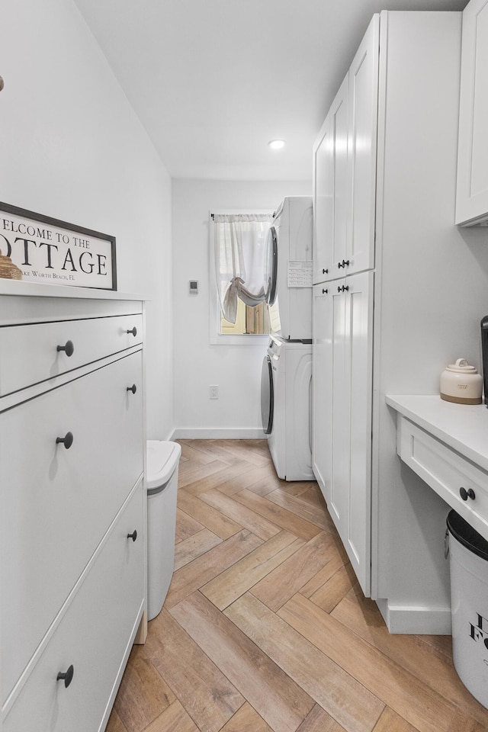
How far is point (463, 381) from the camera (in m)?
1.328
